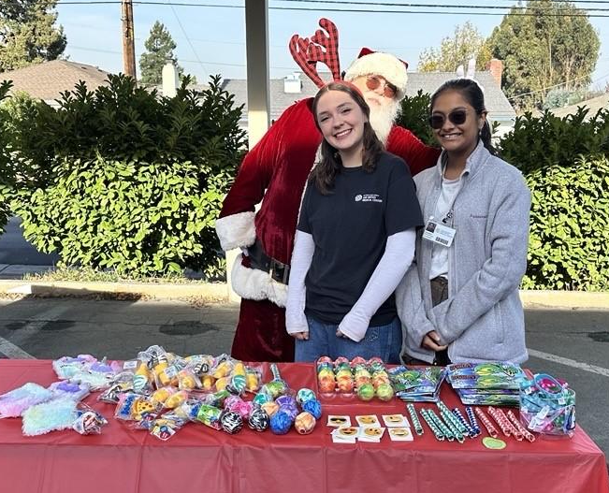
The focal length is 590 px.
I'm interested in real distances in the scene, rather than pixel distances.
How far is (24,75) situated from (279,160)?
26411 mm

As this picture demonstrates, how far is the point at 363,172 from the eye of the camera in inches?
83.6

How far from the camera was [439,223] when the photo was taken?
204 centimetres

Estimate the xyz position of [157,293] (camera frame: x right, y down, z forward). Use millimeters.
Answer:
(-1542, 490, 6172)

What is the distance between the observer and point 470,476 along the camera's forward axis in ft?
4.97

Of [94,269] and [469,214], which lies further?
[94,269]

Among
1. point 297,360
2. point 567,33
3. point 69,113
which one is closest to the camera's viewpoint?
point 297,360

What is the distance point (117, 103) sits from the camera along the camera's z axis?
6043 mm

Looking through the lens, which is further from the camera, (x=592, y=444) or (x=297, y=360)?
(x=297, y=360)

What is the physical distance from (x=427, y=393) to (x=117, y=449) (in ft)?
2.95

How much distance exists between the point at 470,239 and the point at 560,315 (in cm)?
446

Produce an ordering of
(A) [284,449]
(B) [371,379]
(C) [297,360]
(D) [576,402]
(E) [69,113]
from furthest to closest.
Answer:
(E) [69,113] > (D) [576,402] > (C) [297,360] > (B) [371,379] > (A) [284,449]

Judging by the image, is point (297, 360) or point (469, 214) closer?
point (469, 214)

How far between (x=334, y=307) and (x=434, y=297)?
0.36 m

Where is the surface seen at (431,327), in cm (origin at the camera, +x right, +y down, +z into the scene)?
(44, 28, 204)

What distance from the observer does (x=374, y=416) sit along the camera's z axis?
1.70 metres

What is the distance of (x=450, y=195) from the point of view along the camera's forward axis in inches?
81.2

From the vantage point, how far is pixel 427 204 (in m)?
2.12

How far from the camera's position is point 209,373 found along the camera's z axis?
1.91m

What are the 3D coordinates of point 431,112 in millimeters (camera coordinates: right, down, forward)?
(440, -463, 2042)

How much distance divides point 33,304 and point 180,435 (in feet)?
16.4

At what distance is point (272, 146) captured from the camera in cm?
263

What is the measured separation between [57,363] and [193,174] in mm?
4231
